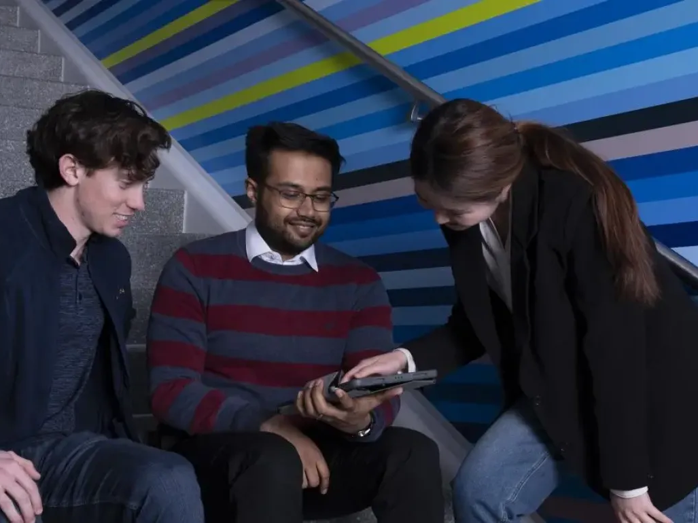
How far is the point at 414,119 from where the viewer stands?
247 centimetres

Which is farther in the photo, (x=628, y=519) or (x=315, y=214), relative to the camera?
(x=315, y=214)

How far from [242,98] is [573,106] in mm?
1134

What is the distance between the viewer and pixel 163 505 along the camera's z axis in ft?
5.47

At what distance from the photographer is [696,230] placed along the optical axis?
2026 millimetres

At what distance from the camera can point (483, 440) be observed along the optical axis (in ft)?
6.56

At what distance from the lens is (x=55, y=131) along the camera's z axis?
6.31 ft

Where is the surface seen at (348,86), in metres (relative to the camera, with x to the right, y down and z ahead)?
(0.00, -0.41, 2.68)

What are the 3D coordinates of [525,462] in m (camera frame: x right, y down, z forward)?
(0.30, 0.34, 1.96)

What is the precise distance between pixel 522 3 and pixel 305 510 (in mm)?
1060

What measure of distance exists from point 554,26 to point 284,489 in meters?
1.01

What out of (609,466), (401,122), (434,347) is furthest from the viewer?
(401,122)

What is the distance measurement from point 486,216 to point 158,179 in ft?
5.69

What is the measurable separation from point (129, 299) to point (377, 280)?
1.81 ft

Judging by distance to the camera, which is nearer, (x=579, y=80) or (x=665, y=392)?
(x=665, y=392)

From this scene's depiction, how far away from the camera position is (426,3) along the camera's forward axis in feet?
8.03

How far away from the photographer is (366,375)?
6.58 feet

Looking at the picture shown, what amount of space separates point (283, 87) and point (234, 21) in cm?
28

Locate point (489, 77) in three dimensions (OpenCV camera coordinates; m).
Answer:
(0.29, -0.37, 2.34)

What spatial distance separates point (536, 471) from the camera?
195cm

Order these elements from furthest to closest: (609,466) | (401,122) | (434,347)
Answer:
(401,122)
(434,347)
(609,466)

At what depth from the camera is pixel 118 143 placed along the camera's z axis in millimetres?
1911
